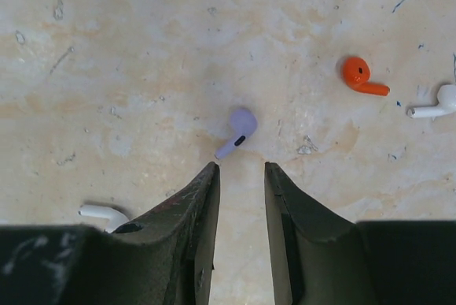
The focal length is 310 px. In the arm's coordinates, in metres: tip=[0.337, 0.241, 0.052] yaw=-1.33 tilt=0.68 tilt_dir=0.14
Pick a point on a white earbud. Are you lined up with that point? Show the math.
White earbud: at (453, 101)
Going straight down, the gripper lands at: (239, 147)
Offset right in the picture ~ 0.124 m
Offset up in the picture ~ 0.029 m
Picture right, in the arm's axes = (cos(yaw), sin(yaw)) = (cos(-1.33), sin(-1.33)) = (0.238, -0.971)
Picture up, in the arm's axes = (-sin(yaw), cos(yaw)) = (0.971, 0.238)
Move = offset right * picture right + offset up * picture up = 0.124 * (0.238, -0.971) + 0.029 * (0.971, 0.238) = (0.058, -0.114) m
New position = tip + move = (0.337, 0.241) + (0.058, -0.114) = (0.395, 0.127) m
Length of the move = sqrt(0.058**2 + (-0.114)**2) = 0.128 m
Lined up (within 0.02 m)? 0.128 >= 0.02, so no
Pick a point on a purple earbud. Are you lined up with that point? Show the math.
Purple earbud: at (244, 123)
Going straight down, the gripper lands at: (239, 147)
Offset right in the picture ~ 0.002 m
Offset up in the picture ~ 0.015 m
Picture right, in the arm's axes = (cos(yaw), sin(yaw)) = (cos(-1.33), sin(-1.33)) = (0.238, -0.971)
Picture up, in the arm's axes = (-sin(yaw), cos(yaw)) = (0.971, 0.238)
Move = offset right * picture right + offset up * picture up = 0.002 * (0.238, -0.971) + 0.015 * (0.971, 0.238) = (0.015, 0.002) m
New position = tip + move = (0.337, 0.241) + (0.015, 0.002) = (0.352, 0.243) m
Length of the move = sqrt(0.015**2 + 0.002**2) = 0.015 m
Lined up (within 0.02 m)? 0.015 < 0.02, so yes
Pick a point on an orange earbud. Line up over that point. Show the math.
Orange earbud: at (355, 68)
Going straight down, the gripper lands at: (239, 147)
Offset right in the picture ~ 0.063 m
Offset up in the picture ~ 0.047 m
Picture right, in the arm's axes = (cos(yaw), sin(yaw)) = (cos(-1.33), sin(-1.33)) = (0.238, -0.971)
Picture up, in the arm's axes = (-sin(yaw), cos(yaw)) = (0.971, 0.238)
Move = offset right * picture right + offset up * picture up = 0.063 * (0.238, -0.971) + 0.047 * (0.971, 0.238) = (0.061, -0.050) m
New position = tip + move = (0.337, 0.241) + (0.061, -0.050) = (0.398, 0.191) m
Length of the move = sqrt(0.061**2 + (-0.050)**2) = 0.079 m
Lined up before the move (within 0.02 m)? 0.079 >= 0.02, so no
